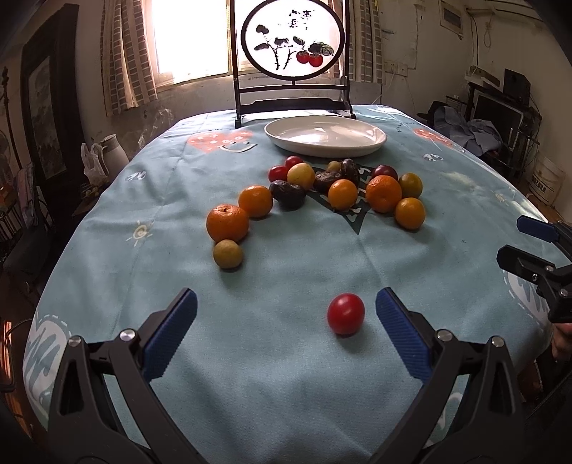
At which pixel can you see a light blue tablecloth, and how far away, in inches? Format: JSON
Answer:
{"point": [267, 374], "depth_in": 4.8}
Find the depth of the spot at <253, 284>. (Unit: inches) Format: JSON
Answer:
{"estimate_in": 7.3}
